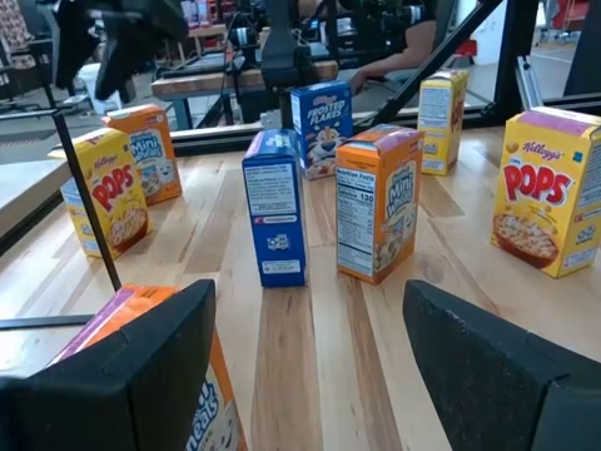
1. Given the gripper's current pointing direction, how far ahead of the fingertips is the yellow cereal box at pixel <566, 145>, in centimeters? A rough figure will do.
21 cm.
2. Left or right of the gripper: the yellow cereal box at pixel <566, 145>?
Right.
